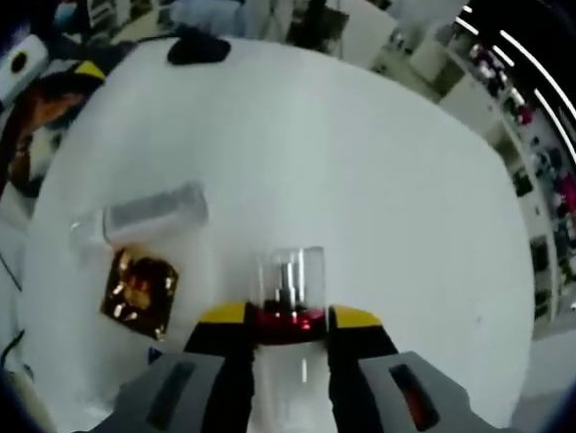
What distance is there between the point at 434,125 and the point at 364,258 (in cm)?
35.6

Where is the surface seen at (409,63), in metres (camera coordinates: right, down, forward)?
(1.812, -2.303, 2.201)

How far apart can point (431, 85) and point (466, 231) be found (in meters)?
3.238

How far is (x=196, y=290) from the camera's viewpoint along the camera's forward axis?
0.468 feet

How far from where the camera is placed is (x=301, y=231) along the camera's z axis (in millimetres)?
181

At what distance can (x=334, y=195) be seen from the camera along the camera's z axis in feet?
0.663

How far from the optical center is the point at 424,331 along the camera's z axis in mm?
174

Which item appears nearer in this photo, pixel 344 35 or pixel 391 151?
pixel 391 151

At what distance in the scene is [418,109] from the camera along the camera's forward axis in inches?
13.28

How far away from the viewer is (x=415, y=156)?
26.7 cm

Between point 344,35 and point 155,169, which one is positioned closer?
point 155,169

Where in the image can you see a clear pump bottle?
(291, 289)

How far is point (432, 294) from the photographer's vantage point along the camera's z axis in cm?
19.3

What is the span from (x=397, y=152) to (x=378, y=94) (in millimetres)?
136

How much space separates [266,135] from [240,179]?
6.0cm

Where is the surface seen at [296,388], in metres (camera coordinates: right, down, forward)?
(0.005, 0.138, 0.130)

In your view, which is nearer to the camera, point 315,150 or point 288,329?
point 288,329

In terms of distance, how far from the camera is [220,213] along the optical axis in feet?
0.552
